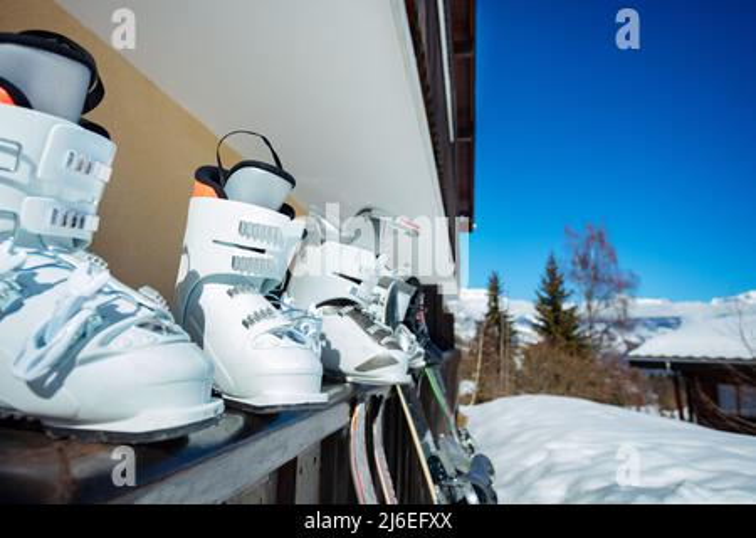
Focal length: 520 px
Q1. Which one is more in the foreground, point x=335, y=362 or point x=225, y=360?
A1. point x=225, y=360

Q2. From the camera, how far is the ski boot seen at x=246, y=286? [mm] Number only.
A2. 717

Q3. the camera and point x=220, y=212 more than 2000 millimeters apart?
A3. no

Q4. Distance from camera to point x=49, y=172: does it exceed 200 millimeters?
A4. yes

